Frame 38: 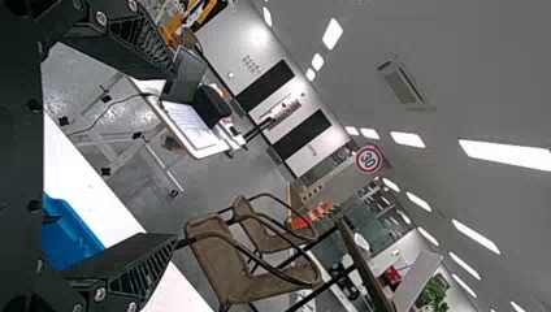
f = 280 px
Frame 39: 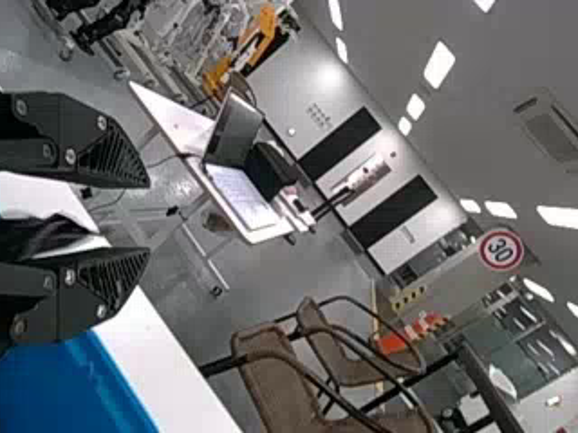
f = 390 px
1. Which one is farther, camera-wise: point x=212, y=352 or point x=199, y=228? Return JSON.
{"value": "point x=199, y=228"}
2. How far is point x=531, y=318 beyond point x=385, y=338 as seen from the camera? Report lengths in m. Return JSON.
{"value_m": 5.08}
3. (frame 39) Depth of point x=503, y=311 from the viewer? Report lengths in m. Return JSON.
{"value_m": 9.65}
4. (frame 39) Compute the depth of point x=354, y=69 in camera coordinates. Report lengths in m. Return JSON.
{"value_m": 8.73}
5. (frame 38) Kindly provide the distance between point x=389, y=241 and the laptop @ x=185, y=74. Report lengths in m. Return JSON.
{"value_m": 11.30}
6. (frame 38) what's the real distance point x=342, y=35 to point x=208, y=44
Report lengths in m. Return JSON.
{"value_m": 4.88}
